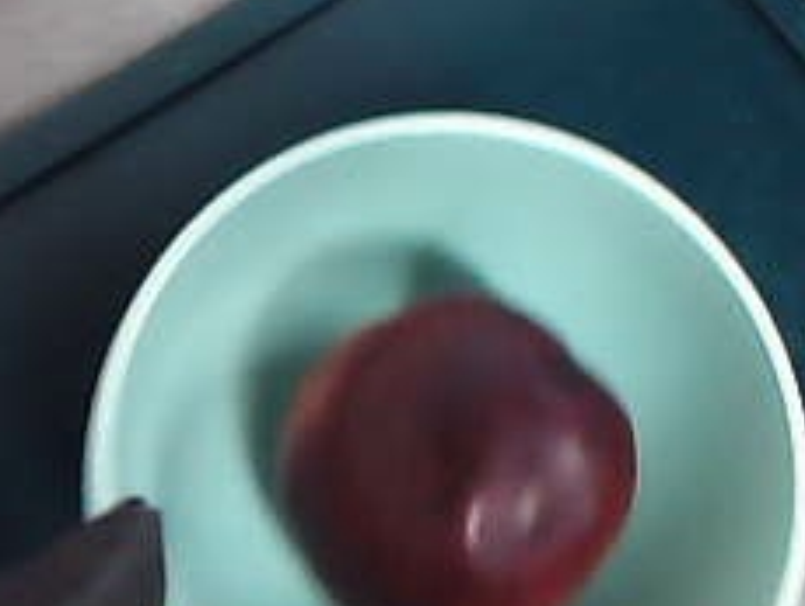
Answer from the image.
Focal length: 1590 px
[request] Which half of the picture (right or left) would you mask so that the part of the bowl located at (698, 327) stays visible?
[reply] left
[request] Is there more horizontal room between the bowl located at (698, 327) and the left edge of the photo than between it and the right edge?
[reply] yes
